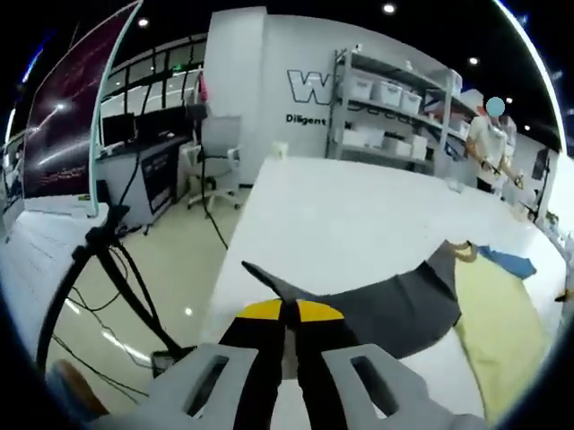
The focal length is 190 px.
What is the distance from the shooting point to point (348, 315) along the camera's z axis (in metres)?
0.20

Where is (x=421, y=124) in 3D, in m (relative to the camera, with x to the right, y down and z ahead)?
(2.062, -1.413, 2.246)

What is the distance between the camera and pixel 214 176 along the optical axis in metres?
1.58

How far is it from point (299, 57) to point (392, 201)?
7.960 ft

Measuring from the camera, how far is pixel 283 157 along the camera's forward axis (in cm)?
79.0

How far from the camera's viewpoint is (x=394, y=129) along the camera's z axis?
7.696ft

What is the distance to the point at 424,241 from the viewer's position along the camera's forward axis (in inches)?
13.72

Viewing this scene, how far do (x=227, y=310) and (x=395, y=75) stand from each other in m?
2.91

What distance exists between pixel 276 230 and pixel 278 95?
2375 millimetres

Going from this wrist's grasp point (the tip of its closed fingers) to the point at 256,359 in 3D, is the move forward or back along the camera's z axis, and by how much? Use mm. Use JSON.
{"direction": "back", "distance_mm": 69}

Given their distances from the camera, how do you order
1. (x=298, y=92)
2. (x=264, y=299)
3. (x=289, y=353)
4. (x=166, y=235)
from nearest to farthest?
(x=289, y=353) → (x=264, y=299) → (x=166, y=235) → (x=298, y=92)

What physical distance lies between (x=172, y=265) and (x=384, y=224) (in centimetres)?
139.6

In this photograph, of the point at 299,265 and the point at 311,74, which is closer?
the point at 299,265

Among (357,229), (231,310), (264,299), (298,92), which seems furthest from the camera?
(298,92)

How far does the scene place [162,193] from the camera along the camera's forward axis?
1.66 metres

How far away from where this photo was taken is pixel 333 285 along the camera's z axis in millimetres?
250

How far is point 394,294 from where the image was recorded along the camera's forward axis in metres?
0.23

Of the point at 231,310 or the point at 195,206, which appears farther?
the point at 195,206

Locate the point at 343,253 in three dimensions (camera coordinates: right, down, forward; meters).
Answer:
(0.089, 0.066, 0.312)

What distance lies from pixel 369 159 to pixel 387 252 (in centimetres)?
254.7

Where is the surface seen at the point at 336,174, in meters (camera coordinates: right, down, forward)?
(0.180, -0.156, 0.716)

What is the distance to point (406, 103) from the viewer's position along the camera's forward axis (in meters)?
1.64

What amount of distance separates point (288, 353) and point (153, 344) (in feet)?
3.47

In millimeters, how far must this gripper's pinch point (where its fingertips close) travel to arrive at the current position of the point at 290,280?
136

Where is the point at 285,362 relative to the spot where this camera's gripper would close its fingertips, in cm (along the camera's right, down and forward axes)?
(-0.2, 9.8, 2.5)

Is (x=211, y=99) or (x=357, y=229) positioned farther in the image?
(x=211, y=99)

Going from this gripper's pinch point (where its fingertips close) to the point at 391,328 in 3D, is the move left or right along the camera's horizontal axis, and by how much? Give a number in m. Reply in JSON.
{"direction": "right", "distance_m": 0.127}
